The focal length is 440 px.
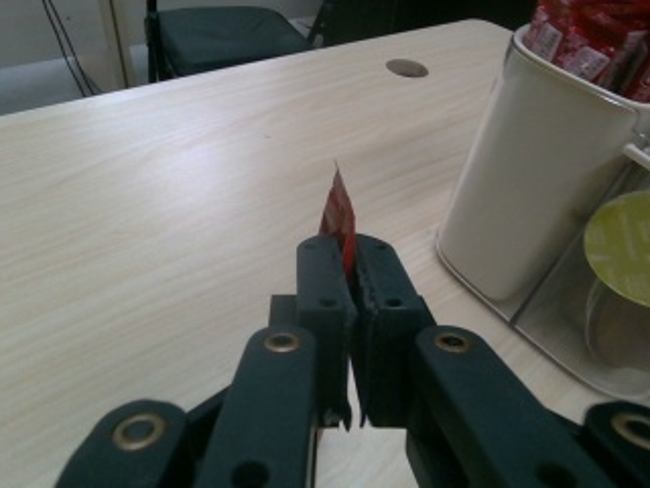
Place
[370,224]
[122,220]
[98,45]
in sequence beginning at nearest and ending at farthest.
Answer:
[122,220] < [370,224] < [98,45]

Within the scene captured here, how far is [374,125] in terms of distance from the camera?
40.7 centimetres

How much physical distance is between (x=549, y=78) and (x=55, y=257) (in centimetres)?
26.8

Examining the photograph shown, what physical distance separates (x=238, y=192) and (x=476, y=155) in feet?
0.524

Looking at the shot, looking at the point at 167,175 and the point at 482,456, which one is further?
the point at 167,175

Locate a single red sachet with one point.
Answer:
[338, 216]

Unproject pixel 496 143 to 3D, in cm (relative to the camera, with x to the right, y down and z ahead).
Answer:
(8.4, -4.9, 22.0)

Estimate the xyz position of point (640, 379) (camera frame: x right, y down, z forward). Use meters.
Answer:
(0.152, 0.065, 0.222)

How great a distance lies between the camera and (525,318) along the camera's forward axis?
9.83 inches

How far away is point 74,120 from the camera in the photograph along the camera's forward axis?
0.345 metres

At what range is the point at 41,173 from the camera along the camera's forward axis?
0.294 metres

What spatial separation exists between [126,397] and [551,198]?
21.6 cm

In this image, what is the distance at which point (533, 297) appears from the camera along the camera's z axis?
0.239 metres

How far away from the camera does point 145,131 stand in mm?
349

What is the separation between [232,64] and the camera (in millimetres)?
978

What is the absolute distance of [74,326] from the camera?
0.714ft

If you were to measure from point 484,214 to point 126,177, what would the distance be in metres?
0.238
